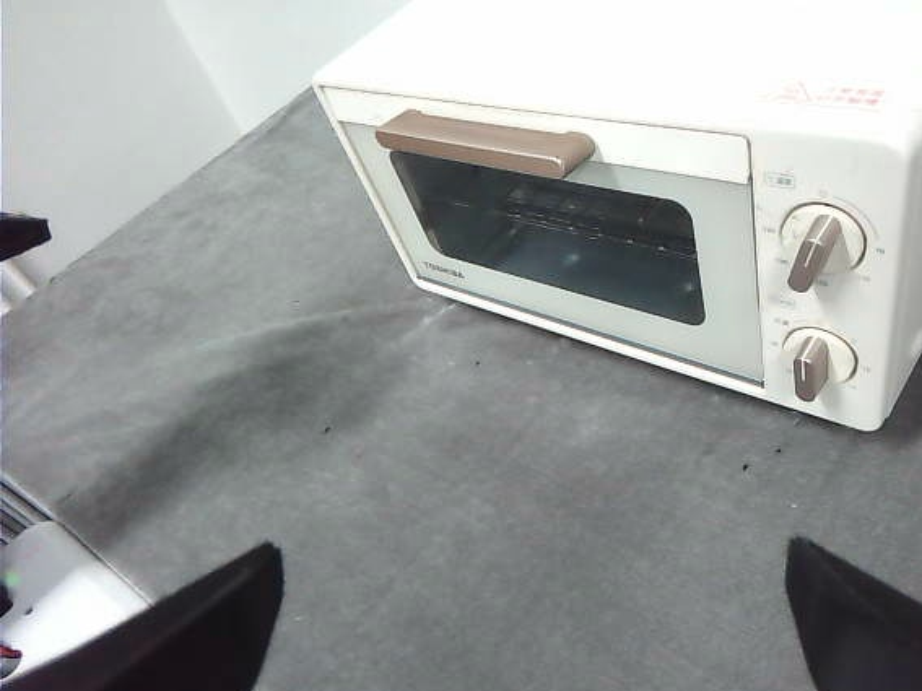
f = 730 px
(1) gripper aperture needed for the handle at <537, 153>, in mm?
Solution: approximately 23 millimetres
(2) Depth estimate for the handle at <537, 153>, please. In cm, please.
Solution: approximately 35.4 centimetres
